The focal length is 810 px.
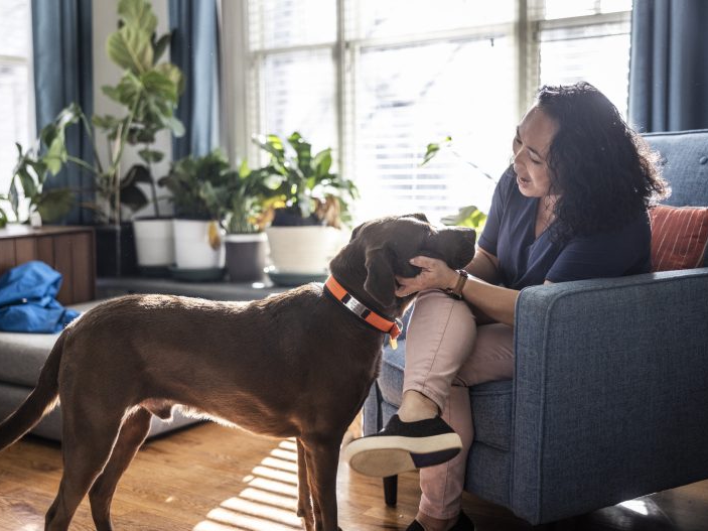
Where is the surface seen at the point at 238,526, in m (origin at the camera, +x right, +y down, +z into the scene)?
(-0.31, 0.69, 2.14)

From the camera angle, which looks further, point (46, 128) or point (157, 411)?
point (46, 128)

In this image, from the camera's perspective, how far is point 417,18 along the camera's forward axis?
12.1ft

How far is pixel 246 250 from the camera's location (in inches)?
153

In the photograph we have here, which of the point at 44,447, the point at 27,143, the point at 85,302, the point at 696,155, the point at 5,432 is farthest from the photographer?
the point at 27,143

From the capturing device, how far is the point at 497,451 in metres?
1.88

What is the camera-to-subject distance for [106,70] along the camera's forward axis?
457cm

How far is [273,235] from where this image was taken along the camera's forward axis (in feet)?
11.8

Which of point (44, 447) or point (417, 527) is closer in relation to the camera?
point (417, 527)

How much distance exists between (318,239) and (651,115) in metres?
1.45

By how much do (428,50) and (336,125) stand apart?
60 centimetres

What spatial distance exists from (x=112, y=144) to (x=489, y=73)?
2.17 m

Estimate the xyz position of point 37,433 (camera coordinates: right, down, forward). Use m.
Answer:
(-1.12, 0.59, 2.86)

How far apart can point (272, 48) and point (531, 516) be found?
3.04 meters

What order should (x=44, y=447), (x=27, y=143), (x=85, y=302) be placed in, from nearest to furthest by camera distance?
(x=44, y=447), (x=85, y=302), (x=27, y=143)

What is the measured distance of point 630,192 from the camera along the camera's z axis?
1.93 meters

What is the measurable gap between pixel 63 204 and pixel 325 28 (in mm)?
1561

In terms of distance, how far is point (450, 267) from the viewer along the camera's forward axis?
1823 millimetres

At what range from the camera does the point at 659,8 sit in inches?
113

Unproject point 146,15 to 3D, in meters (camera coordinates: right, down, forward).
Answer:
(-1.03, -1.23, 4.01)

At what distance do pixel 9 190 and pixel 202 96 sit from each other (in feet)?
3.52

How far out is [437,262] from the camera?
5.80ft

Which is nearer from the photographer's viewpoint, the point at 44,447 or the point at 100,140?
the point at 44,447
